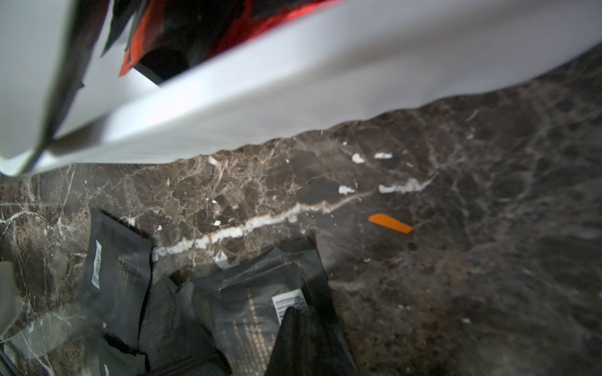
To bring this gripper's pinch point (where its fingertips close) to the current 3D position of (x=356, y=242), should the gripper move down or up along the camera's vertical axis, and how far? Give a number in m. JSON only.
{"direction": "up", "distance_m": 0.032}

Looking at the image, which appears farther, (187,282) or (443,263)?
(187,282)

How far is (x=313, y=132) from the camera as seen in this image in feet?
0.311

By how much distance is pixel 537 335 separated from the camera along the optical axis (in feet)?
0.213

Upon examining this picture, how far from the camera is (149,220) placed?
152 mm

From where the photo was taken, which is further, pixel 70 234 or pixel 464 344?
pixel 70 234

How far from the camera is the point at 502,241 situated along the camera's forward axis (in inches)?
2.67

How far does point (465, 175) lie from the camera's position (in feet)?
0.234

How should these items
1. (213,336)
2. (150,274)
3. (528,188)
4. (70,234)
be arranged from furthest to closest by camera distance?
1. (70,234)
2. (150,274)
3. (213,336)
4. (528,188)

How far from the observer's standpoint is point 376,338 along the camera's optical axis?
0.085m

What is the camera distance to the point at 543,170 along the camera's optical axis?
63 mm

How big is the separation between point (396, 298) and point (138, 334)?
17.9 cm

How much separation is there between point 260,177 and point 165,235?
0.088 metres

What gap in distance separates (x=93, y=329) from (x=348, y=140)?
0.278 m

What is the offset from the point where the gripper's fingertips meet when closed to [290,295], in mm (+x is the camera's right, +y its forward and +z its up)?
(-4, 2, 7)

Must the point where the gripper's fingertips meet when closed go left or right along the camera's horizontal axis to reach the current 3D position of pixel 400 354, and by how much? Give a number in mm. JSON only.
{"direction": "right", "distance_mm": 39}

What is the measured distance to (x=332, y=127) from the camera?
0.091m

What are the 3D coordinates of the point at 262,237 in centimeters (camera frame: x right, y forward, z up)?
(-1.8, 10.9, -2.1)

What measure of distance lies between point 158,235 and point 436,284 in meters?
0.164

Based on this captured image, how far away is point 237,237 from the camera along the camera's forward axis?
0.381ft

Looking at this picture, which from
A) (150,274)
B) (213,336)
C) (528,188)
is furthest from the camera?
(150,274)

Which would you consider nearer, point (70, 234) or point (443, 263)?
point (443, 263)

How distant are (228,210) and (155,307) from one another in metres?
0.092

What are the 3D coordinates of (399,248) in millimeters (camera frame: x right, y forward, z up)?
(39, 81, -20)

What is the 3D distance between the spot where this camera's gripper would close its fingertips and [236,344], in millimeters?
45

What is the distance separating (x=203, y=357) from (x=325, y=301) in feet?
0.290

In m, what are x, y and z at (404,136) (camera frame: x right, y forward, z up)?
(0.040, 0.079, 0.020)
